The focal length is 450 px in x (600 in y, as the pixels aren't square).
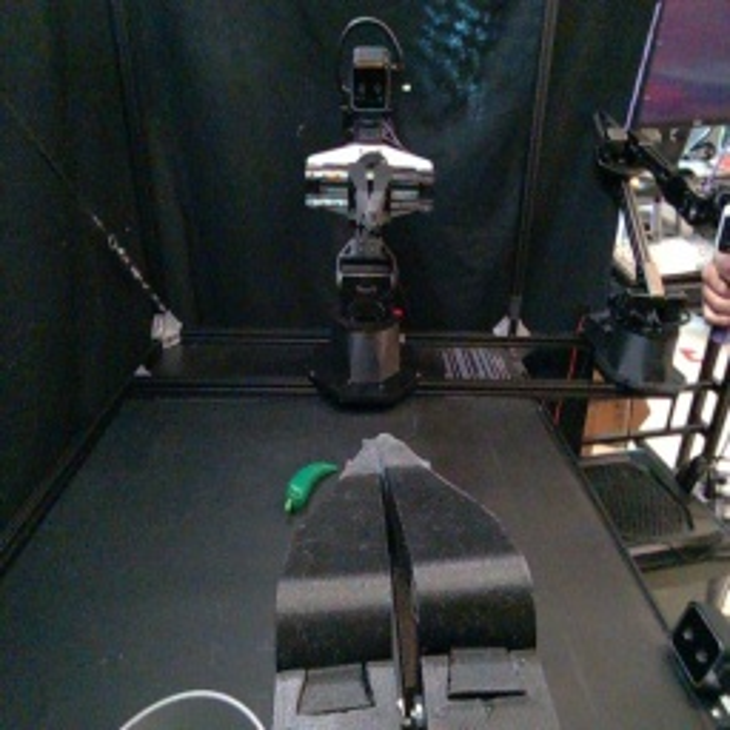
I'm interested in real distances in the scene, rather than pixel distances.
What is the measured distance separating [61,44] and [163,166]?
254 millimetres

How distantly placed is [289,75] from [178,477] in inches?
24.39

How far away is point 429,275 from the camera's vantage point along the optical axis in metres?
1.00

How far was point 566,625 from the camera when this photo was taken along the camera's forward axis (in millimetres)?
467

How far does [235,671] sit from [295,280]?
69.1 cm

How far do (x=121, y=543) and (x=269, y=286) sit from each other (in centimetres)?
55.5

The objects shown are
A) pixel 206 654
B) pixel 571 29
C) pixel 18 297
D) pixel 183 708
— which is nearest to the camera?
pixel 183 708

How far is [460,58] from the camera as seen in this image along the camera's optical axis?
88.2 cm

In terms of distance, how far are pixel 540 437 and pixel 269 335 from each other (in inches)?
23.09

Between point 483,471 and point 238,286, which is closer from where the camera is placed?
point 483,471

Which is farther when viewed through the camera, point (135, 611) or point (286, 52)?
point (286, 52)

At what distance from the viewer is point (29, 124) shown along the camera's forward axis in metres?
0.62

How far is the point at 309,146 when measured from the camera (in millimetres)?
932

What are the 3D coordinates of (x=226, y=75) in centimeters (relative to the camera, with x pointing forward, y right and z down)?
(88.9, -27.8, -43.5)

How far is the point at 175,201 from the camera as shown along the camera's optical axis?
0.95 m

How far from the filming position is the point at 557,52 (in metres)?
0.88

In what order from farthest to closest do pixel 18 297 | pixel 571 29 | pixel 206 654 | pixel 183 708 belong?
pixel 571 29 → pixel 18 297 → pixel 206 654 → pixel 183 708

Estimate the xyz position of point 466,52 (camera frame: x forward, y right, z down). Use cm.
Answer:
(87.8, 20.1, -46.3)

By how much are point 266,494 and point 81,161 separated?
525mm

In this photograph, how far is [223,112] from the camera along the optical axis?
2.986 ft

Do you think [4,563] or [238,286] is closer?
[4,563]

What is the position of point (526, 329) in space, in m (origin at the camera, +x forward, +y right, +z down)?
(1.050, 0.380, -0.062)

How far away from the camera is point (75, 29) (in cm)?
72.2
